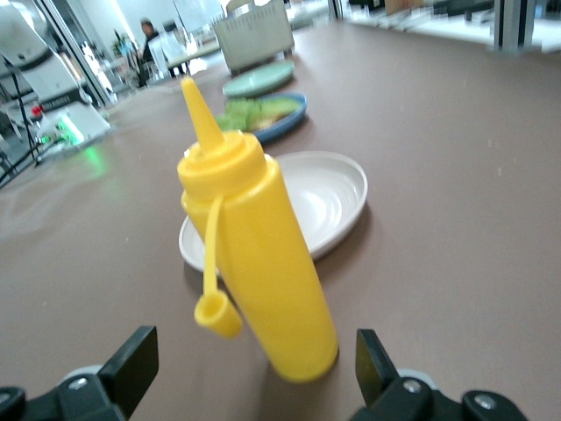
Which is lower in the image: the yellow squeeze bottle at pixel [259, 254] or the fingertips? The fingertips are lower in the image.
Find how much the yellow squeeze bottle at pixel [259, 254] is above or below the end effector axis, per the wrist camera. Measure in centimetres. Nudge it 4.3 centimetres up.
